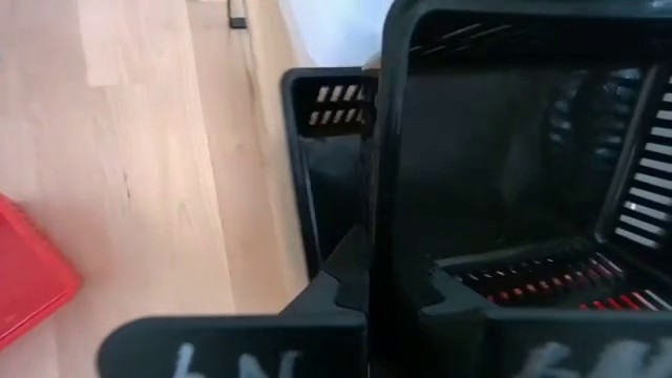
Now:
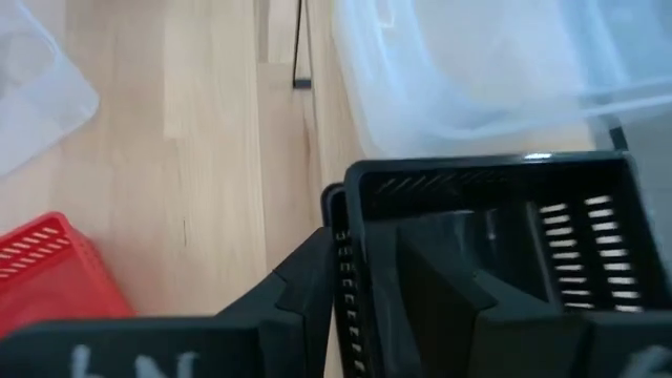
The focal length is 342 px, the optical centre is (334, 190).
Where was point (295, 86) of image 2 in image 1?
[231, 25]
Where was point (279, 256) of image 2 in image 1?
[232, 204]
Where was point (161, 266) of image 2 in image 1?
[104, 224]
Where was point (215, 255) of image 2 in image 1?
[164, 208]
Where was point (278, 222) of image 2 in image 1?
[228, 169]
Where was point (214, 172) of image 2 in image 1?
[152, 122]
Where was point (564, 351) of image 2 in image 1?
on the gripper
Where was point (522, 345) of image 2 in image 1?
on the gripper
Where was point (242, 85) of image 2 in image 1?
[172, 25]
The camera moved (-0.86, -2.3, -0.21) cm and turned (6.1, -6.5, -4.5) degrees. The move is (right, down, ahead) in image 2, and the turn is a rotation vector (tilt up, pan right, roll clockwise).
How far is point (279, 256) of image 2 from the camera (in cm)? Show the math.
Same point in image 1: (232, 204)
Lens distortion: small
Without the rotation = (232, 204) rotated by (-6.1, 6.5, 4.5) degrees = (270, 233)
Disparity in y = 233 - 256 = -23 px
Pixels from centre = 233 - 190 = 43 px
Depth = (focal length · move down - pixels from centre · move ahead) / disparity = (342 · (-2.3) - 43 · (-0.21)) / (-23) = (-786.6 - (-9.03)) / (-23) = -777.57 / (-23) = 33.8 cm
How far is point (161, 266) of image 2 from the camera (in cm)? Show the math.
Same point in image 1: (104, 224)
Lens distortion: small
Without the rotation = (104, 224) rotated by (-6.1, 6.5, 4.5) degrees = (151, 242)
Disparity in y = 242 - 266 = -24 px
Pixels from centre = 242 - 190 = 52 px
Depth = (focal length · move down - pixels from centre · move ahead) / disparity = (342 · (-2.3) - 52 · (-0.21)) / (-24) = (-786.6 - (-10.92)) / (-24) = -775.68 / (-24) = 32.3 cm
